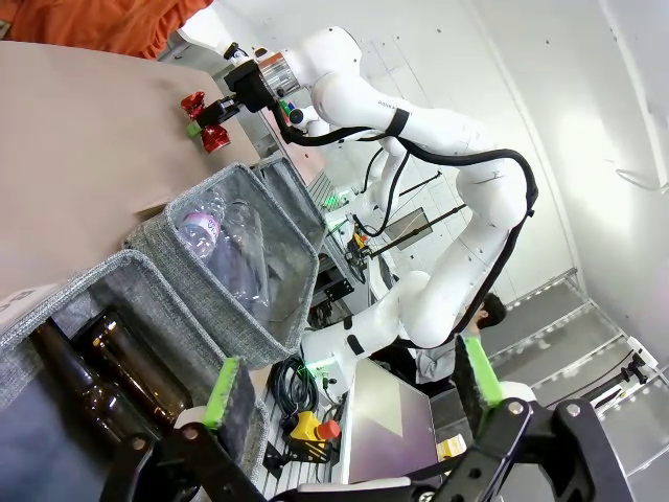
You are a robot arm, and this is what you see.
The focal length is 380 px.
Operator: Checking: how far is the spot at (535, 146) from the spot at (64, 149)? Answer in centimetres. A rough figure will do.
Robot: approx. 367 centimeters
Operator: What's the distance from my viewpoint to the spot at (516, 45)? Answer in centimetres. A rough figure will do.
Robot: approx. 255 centimeters
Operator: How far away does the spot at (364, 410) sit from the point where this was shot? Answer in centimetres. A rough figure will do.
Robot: approx. 100 centimeters
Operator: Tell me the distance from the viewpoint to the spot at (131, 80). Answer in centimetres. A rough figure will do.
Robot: approx. 54 centimeters
